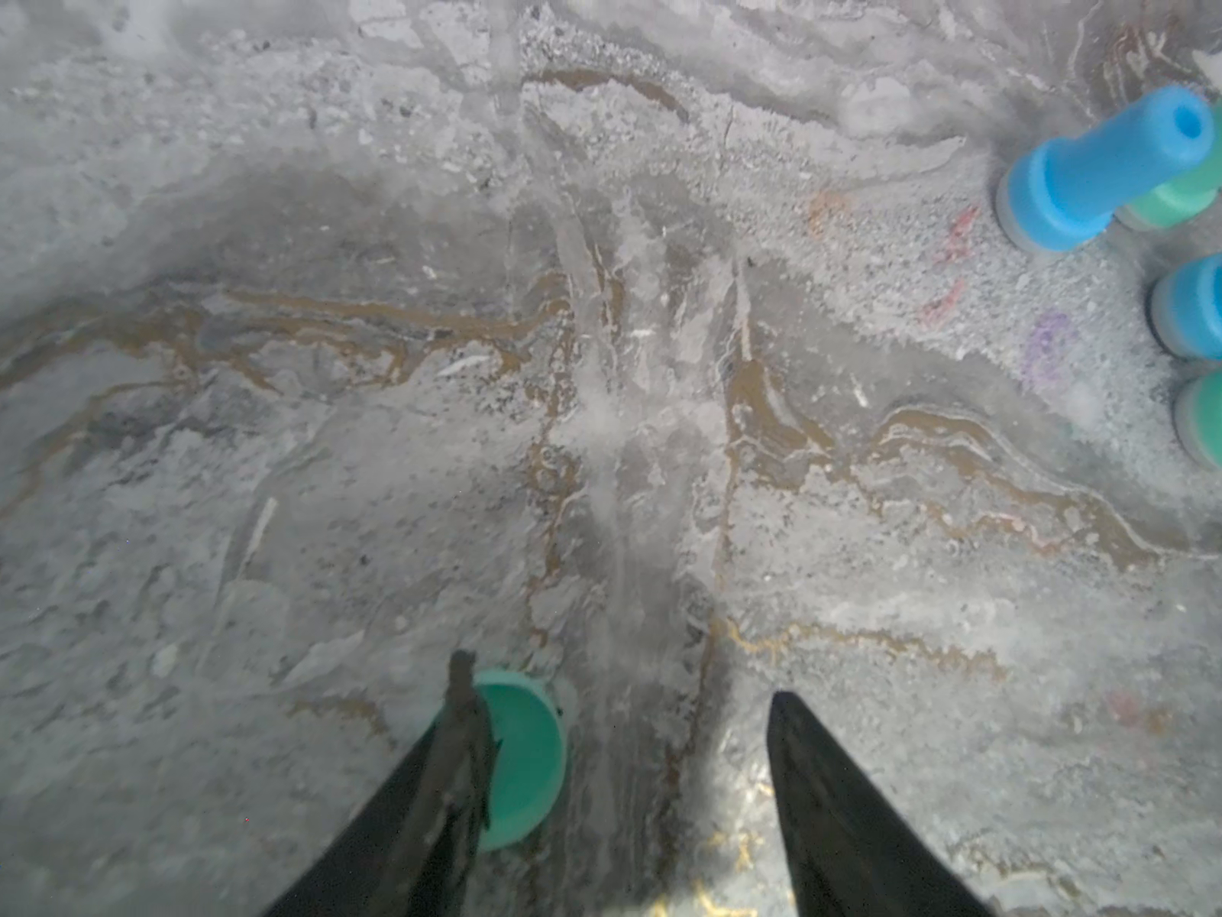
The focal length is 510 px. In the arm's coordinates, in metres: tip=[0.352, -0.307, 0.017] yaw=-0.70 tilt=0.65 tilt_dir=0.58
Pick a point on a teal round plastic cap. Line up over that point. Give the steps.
Teal round plastic cap: at (526, 755)
Going straight down, the gripper lands at: (623, 711)
Error right in the image ≈ -0.019 m
Error up in the image ≈ -0.004 m
Image right, in the arm's axes = (cos(yaw), sin(yaw)) = (cos(-0.70), sin(-0.70)) = (0.765, -0.644)
Image up, in the arm's axes = (-sin(yaw), cos(yaw)) = (0.644, 0.765)
Move = error right × image right + error up × image up = -0.019 × (0.765, -0.644) + (-0.004) × (0.644, 0.765) = (-0.017, 0.009) m
New position = tip + move = (0.352, -0.307) + (-0.017, 0.009) = (0.335, -0.298) m
Distance to move = √((-0.017)² + 0.009²) = 0.019 m
Lined up already (within 0.02 m)? 0.019 < 0.02, so yes
